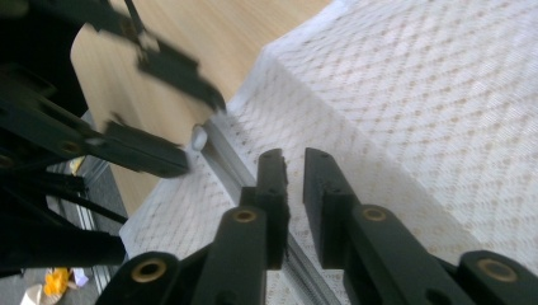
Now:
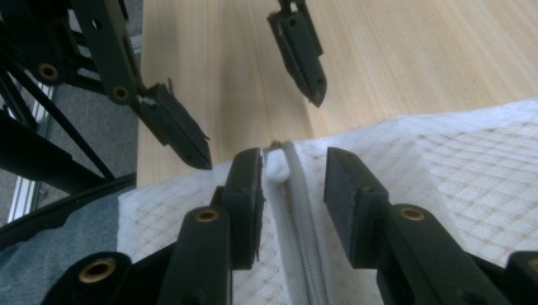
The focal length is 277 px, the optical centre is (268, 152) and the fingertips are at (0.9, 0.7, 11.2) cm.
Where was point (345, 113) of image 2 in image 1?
[234, 66]
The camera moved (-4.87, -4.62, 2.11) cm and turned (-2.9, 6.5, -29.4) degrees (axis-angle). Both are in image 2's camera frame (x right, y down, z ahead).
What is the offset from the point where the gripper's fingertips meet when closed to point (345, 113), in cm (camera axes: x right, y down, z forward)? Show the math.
Match in image 1: (234, 66)
Lens distortion: small
Corrected for the turn = (234, 66) rotated by (2.9, -6.5, 29.4) degrees = (254, 36)
Shift in x = 254 - 345 = -91 px
Pixels from centre = 254 - 268 = -14 px
Depth = (focal length · move right - pixels from centre · move ahead) / shift = (277 · (-4.87) - (-14) · 2.11) / (-91) = (-1348.99 - (-29.54)) / (-91) = -1319.45 / (-91) = 14.5 cm
Right of the camera = (x - centre x) · depth / focal length = (345 - 268) · 14.5 / 277 = 4.0 cm
Down from the camera = (y - centre y) · depth / focal length = (113 - 152) · 14.5 / 277 = -2.0 cm
Offset = (right, down, depth) - fingertips = (4.0, -2.0, 14.5) - (0.9, 0.7, 11.2) = (3.1, -2.7, 3.3) cm
Between the fingers? no
